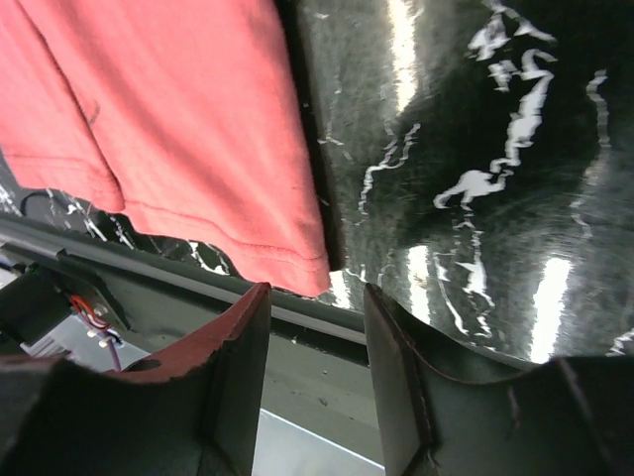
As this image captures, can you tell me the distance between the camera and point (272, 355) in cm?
26.7

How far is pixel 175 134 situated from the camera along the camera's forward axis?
0.168m

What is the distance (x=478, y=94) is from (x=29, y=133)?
10.45 inches

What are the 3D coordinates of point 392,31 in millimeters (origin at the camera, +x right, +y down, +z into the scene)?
(20, -58, 105)

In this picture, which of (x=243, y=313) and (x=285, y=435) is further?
(x=285, y=435)

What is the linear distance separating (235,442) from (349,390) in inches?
6.47

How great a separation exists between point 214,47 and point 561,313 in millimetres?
149

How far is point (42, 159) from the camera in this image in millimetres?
251

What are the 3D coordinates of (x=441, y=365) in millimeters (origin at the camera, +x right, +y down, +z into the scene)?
(23, 24, 74)

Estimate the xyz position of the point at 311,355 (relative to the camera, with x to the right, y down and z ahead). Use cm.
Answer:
(-0.6, 7.0, 24.0)

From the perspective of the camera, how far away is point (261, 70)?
12.6 cm

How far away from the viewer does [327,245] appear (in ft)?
0.565

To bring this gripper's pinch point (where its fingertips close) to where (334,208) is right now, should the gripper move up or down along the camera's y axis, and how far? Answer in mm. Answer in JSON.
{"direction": "up", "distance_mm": 33}

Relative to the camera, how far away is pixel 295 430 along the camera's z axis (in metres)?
0.343

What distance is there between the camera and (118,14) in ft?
0.471

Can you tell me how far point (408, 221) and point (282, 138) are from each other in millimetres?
54

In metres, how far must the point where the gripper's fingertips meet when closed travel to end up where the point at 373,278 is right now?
0.033

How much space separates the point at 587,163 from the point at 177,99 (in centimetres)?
14.3

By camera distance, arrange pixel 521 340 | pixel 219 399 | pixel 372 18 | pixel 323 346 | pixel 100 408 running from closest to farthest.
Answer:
pixel 100 408 → pixel 219 399 → pixel 372 18 → pixel 521 340 → pixel 323 346

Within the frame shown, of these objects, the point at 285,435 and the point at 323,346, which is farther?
the point at 285,435

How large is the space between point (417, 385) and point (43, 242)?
431 mm

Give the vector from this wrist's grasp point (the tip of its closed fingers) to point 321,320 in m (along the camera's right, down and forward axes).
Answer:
(0.002, 0.025, 0.069)

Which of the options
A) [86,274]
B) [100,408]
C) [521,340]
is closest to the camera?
[100,408]

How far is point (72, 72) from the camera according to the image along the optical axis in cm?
17.8

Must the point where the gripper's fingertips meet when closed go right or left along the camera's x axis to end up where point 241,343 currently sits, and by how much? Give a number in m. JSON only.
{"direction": "left", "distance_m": 0.018}

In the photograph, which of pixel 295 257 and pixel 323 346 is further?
pixel 323 346

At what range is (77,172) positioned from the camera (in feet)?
0.758
